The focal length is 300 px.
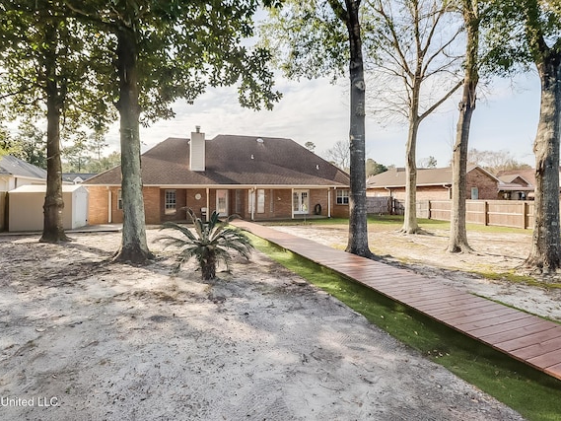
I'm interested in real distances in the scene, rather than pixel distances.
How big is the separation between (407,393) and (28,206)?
58.8ft

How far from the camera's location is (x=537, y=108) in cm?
713

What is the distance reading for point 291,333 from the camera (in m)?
3.94

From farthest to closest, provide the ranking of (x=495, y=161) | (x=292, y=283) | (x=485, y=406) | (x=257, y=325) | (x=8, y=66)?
(x=495, y=161)
(x=8, y=66)
(x=292, y=283)
(x=257, y=325)
(x=485, y=406)

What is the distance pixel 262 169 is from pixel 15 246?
14716 mm

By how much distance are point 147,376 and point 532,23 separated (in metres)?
9.37

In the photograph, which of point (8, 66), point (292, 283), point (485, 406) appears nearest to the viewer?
point (485, 406)

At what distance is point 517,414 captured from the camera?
94.6 inches

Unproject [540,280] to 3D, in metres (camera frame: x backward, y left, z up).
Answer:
(-6.44, -5.76, -1.55)

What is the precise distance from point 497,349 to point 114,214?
20.0 metres

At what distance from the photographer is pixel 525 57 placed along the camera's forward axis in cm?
679

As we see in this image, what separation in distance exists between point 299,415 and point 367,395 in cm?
67

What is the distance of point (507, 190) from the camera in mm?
31102

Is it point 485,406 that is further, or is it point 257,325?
point 257,325

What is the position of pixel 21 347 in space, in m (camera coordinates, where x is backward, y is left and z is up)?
(-3.62, 3.09, -1.63)

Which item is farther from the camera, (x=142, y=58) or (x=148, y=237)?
(x=148, y=237)

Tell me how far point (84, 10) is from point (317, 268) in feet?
26.9

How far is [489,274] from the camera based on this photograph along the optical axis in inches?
274

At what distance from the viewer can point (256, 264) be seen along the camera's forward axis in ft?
26.1

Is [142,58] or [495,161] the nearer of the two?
[142,58]

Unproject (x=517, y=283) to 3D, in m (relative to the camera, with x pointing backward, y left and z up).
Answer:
(-6.27, -5.08, -1.57)

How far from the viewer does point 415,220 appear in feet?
46.1

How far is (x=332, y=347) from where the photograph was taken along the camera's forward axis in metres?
3.56
